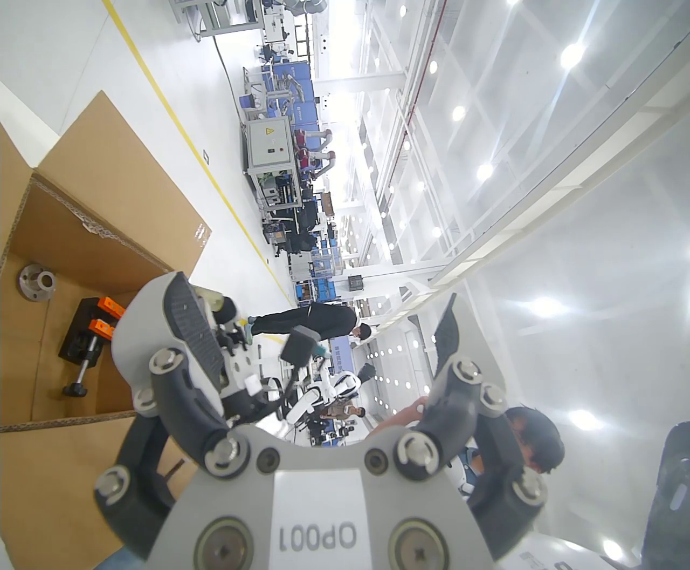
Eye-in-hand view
1. Looking at this photo, what's the depth of point x=547, y=393? Reply in plain English.
Roughly 10.8 ft.
2. Estimate how far from the lens point x=608, y=272 is. Reply in plain English.
It's about 7.9 ft away.
3. Checking: how far is point x=578, y=255 from point x=547, y=393? Reply in plain English.
My estimate is 6.1 ft.
